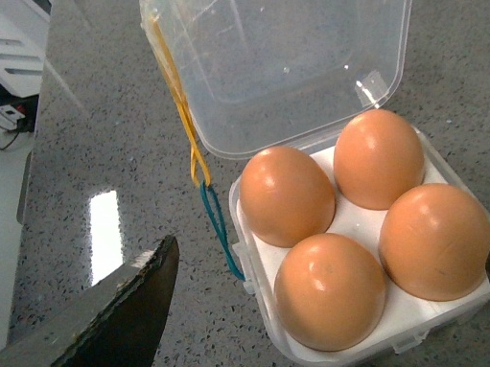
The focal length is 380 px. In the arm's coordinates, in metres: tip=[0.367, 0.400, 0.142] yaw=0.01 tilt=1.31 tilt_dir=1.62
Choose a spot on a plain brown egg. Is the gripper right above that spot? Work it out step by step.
Plain brown egg: at (329, 289)
Where the gripper would land: (335, 314)
Offset right in the image ~ -0.001 m
Offset up in the image ~ 0.007 m
Image right, in the arm's axes = (cos(yaw), sin(yaw)) = (cos(0.01), sin(0.01)) = (1.000, 0.010)
Image up, in the arm's axes = (-sin(yaw), cos(yaw)) = (-0.010, 1.000)
Move = offset right * image right + offset up * image up = -0.001 * (1.000, 0.010) + 0.007 * (-0.010, 1.000) = (-0.001, 0.007) m
Target = tip + move = (0.367, 0.400) + (-0.001, 0.007) = (0.366, 0.407) m
Length of the move = sqrt((-0.001)**2 + 0.007**2) = 0.007 m
Lined up (within 0.02 m)? 0.007 < 0.02, so yes
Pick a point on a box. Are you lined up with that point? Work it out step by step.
Box: at (439, 318)
Where the gripper would land: (335, 314)
Offset right in the image ~ 0.038 m
Offset up in the image ~ 0.005 m
Image right, in the arm's axes = (cos(yaw), sin(yaw)) = (cos(0.01), sin(0.01)) = (1.000, 0.010)
Image up, in the arm's axes = (-sin(yaw), cos(yaw)) = (-0.010, 1.000)
Move = offset right * image right + offset up * image up = 0.038 * (1.000, 0.010) + 0.005 * (-0.010, 1.000) = (0.038, 0.005) m
Target = tip + move = (0.367, 0.400) + (0.038, 0.005) = (0.405, 0.405) m
Length of the move = sqrt(0.038**2 + 0.005**2) = 0.038 m
Lined up (within 0.02 m)? 0.038 >= 0.02, so no
